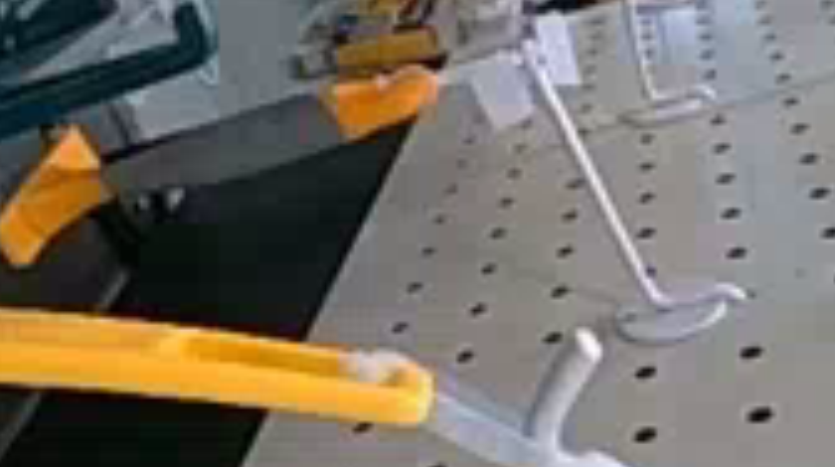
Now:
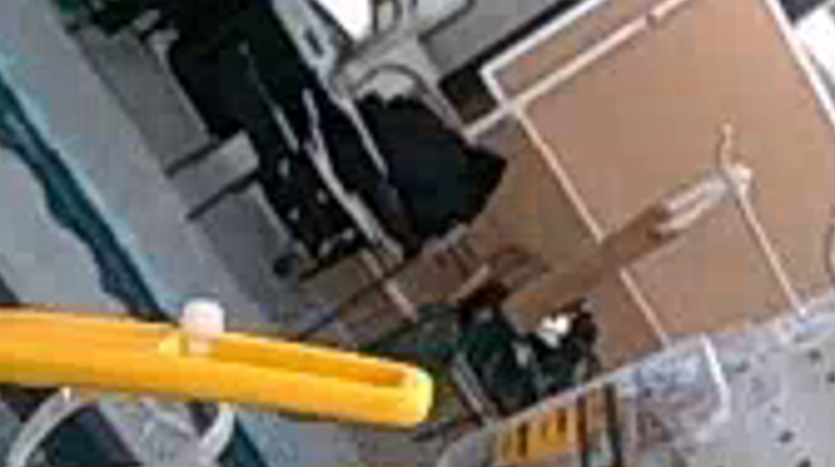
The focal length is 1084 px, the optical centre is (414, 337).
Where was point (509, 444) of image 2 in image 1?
[364, 3]
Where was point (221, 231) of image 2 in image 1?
out of view
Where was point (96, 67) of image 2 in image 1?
out of view
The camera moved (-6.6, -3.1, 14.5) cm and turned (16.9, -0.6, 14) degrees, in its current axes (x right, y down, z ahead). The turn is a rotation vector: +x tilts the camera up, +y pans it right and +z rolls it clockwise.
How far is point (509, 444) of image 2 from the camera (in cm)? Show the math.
Match in image 1: (364, 3)
Lens distortion: small
Corrected for the turn = (364, 3) rotated by (-16.9, 0.6, -14) degrees = (339, 349)
Parallax in x = 339 - 509 = -170 px
Pixels from centre = 339 - 414 = -75 px
Depth = (focal length × move right - pixels from centre × move ahead) / parallax = (1084 × (-6.6) - (-75) × 14.5) / (-170) = (-7154.4 - (-1087.5)) / (-170) = -6066.9 / (-170) = 35.7 cm
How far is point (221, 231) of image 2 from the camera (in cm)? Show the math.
Match in image 1: out of view, so can't triangulate
Depth ≈ 359.7 cm
